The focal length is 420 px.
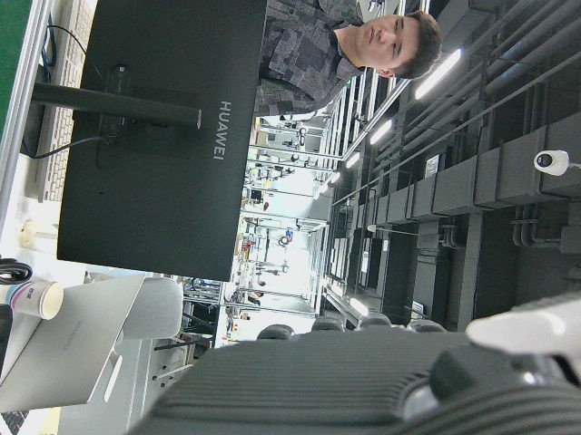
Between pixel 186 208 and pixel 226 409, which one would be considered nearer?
pixel 226 409

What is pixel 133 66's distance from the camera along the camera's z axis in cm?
74.6

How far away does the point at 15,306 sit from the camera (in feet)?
2.335

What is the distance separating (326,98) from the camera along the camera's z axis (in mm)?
1300

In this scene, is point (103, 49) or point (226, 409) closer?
point (226, 409)

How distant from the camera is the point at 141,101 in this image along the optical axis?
26.44 inches

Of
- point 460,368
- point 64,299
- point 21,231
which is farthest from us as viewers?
point 64,299

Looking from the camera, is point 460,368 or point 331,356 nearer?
point 460,368

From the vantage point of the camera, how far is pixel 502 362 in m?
0.076

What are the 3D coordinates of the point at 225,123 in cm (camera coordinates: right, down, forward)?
(-11.6, -17.0, 73.9)

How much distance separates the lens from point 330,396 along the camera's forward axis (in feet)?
0.268

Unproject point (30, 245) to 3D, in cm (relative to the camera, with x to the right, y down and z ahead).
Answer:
(-46.8, 4.4, 75.1)

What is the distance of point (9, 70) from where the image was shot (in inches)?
14.14

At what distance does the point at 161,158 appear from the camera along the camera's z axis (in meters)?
0.739

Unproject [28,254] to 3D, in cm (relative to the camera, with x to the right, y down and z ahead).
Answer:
(-47.9, 6.1, 76.4)

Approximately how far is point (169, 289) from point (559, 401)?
1.334 metres

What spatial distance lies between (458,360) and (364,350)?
0.092 feet

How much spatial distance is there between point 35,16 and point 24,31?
0.95 inches

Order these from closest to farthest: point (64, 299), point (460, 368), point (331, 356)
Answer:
point (460, 368)
point (331, 356)
point (64, 299)

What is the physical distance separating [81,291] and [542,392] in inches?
37.68

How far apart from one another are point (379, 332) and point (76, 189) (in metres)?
0.755

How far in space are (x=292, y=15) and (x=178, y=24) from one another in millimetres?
553

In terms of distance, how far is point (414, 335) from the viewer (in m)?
0.111
